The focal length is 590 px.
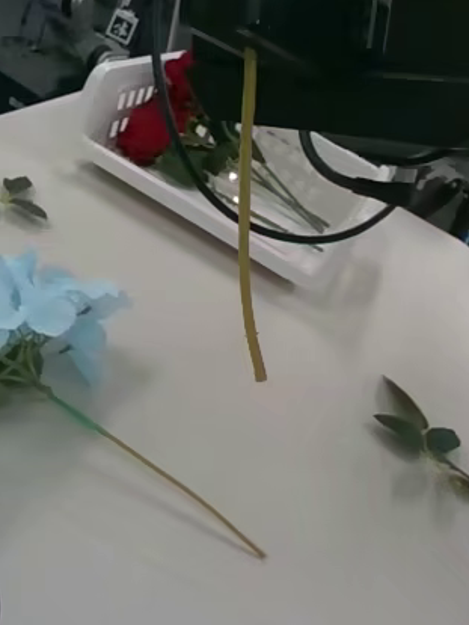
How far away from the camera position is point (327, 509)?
473 millimetres

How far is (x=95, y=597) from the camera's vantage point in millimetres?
355

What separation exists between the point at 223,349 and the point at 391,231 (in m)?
0.523

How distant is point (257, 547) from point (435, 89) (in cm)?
34.7

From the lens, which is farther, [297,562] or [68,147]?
[68,147]

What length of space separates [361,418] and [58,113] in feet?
1.854

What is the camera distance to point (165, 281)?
24.05 inches

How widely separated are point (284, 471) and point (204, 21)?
1.320ft

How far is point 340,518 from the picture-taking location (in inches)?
18.57

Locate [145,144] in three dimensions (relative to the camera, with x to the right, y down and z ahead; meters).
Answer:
(-0.112, -0.213, 0.736)

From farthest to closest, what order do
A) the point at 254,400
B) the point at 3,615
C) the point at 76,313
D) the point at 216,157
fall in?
the point at 216,157
the point at 254,400
the point at 76,313
the point at 3,615

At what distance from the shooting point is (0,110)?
7.306ft

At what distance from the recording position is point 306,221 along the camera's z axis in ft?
2.754

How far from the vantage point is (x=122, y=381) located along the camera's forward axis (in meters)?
0.486

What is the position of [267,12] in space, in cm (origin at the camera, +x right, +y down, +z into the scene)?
(0.8, -6.9, 13.0)

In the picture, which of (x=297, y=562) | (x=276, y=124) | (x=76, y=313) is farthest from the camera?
(x=297, y=562)

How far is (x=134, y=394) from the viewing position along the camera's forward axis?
1.575ft

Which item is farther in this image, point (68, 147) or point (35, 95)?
point (35, 95)

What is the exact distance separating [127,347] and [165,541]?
0.173 m

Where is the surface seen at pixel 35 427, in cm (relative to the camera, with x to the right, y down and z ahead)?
(-13.6, 7.8, 42.0)

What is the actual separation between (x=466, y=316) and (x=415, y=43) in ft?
2.468

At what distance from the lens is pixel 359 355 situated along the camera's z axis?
0.655 metres

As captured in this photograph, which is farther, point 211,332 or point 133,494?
point 211,332
